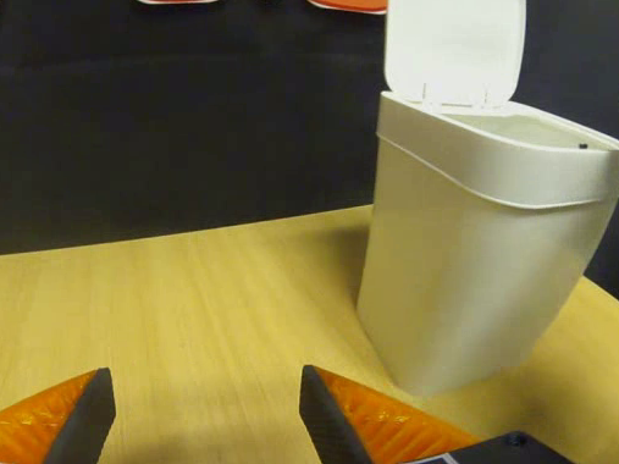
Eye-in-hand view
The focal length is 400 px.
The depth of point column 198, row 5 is 14.0 inches.
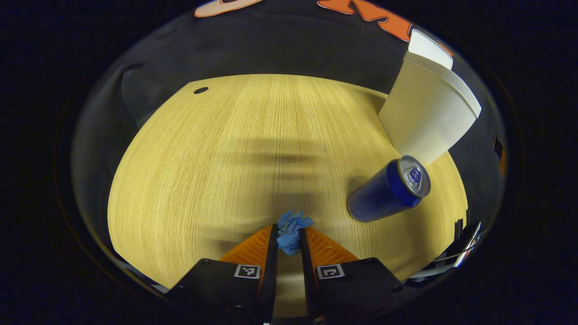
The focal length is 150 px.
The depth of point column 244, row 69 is 12.1 inches.
